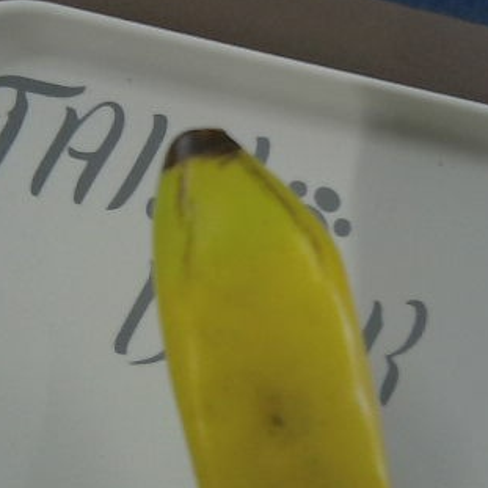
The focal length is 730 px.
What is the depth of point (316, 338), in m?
0.12
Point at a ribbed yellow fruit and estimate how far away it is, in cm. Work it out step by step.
Position in the image: (264, 345)
Edge pixels: (174, 383), (362, 340)
Apparent size = sqrt((362 - 174)**2 + (383 - 340)**2) = 193 px
Physical size ~ 3.3 cm
Depth = focal length * physical size / apparent size = 730 * 3.3 / 193 = 12.5 cm
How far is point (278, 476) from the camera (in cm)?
11.3
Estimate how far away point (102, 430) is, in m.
0.19
